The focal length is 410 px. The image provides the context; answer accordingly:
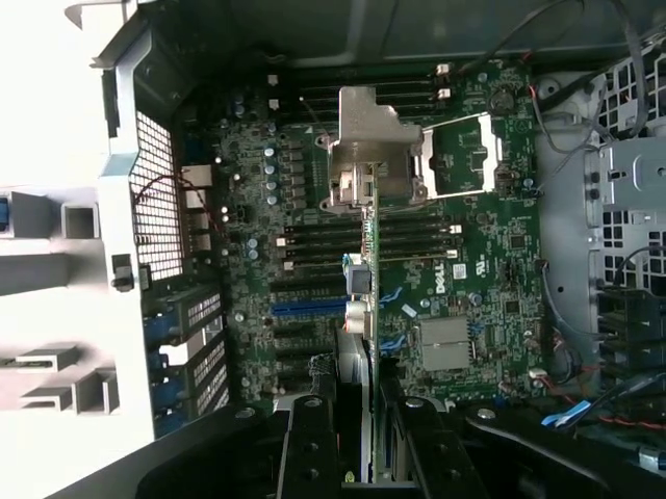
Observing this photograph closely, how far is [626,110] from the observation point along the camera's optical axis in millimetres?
337

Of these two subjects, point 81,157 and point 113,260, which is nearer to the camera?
point 113,260

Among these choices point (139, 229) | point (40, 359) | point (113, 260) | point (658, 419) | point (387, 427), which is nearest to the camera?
point (387, 427)

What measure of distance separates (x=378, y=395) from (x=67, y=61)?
0.41m

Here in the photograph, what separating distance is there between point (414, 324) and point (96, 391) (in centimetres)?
28.6

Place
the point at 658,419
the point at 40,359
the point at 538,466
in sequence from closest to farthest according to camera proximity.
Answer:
the point at 538,466 < the point at 658,419 < the point at 40,359

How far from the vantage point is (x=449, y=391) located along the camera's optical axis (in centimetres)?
36.7

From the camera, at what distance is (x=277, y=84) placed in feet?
1.12

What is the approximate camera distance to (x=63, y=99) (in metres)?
0.37

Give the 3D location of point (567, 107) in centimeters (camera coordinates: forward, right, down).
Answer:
(37.9, 22.1, -13.8)

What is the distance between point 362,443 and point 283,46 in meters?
0.30

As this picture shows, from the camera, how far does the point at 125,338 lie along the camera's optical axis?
0.21 m

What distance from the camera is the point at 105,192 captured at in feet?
0.68

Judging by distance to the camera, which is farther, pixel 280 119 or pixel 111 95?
pixel 280 119

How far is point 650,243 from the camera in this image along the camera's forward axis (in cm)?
32.1

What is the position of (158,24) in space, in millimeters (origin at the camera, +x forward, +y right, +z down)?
(233, -100, -133)

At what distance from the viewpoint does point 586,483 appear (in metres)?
0.07

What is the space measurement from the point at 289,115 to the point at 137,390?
246 millimetres

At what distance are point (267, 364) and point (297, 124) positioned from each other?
0.21 metres

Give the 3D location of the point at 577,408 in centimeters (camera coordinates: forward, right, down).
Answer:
(27.7, 16.8, 10.5)

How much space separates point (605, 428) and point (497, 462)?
31.1cm

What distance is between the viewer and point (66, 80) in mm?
370

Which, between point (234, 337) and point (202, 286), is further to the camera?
point (234, 337)
